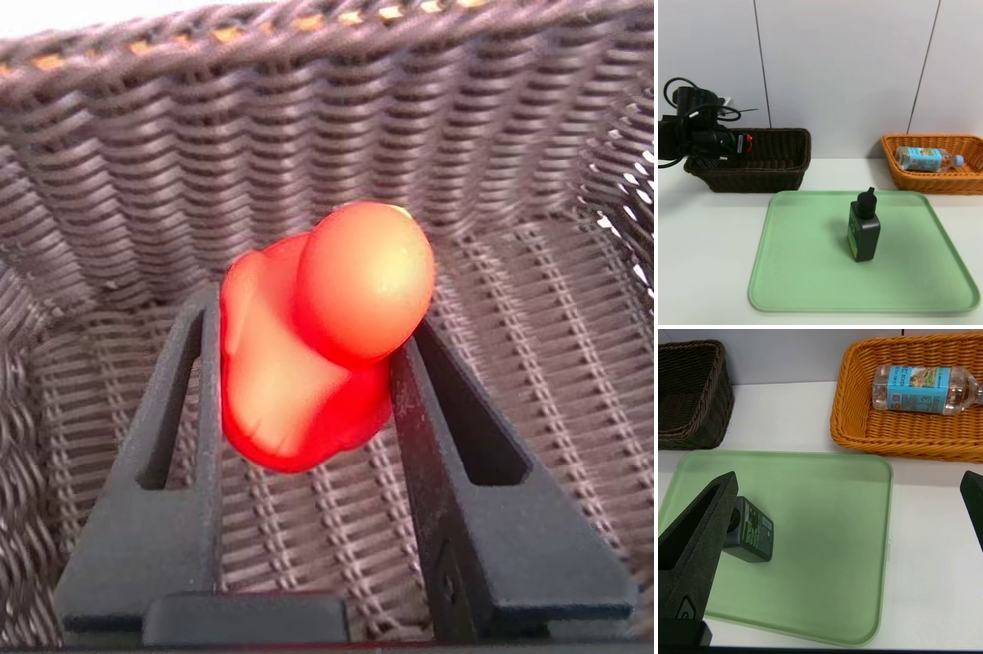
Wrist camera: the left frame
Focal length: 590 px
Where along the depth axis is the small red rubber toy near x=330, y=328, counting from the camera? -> 94 millimeters, roughly.
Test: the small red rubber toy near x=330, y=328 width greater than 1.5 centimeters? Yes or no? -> yes
